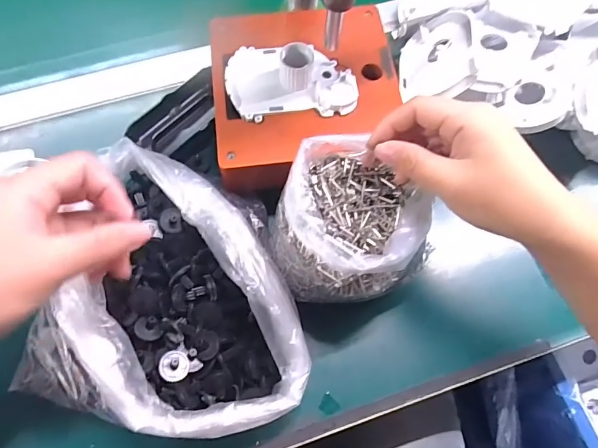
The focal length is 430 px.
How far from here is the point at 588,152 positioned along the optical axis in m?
0.406

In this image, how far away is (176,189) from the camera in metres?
0.307

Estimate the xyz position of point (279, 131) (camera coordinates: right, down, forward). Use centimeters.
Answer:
(-1.6, -7.4, 33.7)

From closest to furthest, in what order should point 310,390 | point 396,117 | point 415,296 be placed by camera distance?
point 396,117 → point 310,390 → point 415,296

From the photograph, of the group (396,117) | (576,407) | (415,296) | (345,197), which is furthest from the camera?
(576,407)

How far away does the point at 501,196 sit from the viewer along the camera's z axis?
0.784ft

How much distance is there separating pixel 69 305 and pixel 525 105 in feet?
1.261

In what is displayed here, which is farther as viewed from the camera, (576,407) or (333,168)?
(576,407)

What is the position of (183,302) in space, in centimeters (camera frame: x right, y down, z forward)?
(-8.4, 5.7, 30.7)

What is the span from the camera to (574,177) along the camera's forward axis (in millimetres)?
454

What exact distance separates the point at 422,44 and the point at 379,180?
15.5 centimetres

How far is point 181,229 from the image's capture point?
0.328 meters

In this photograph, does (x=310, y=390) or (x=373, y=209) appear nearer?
(x=373, y=209)

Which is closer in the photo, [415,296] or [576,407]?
[415,296]

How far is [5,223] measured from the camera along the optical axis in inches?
7.37

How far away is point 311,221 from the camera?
0.264 m

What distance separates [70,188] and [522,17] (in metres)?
0.374

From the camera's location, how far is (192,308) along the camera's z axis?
1.008 ft

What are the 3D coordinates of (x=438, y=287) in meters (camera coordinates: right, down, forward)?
(0.134, 0.061, 0.412)

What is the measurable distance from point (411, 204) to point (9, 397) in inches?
12.89

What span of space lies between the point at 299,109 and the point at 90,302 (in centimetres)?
20.7

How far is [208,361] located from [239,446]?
0.073 metres

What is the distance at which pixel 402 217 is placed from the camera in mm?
281
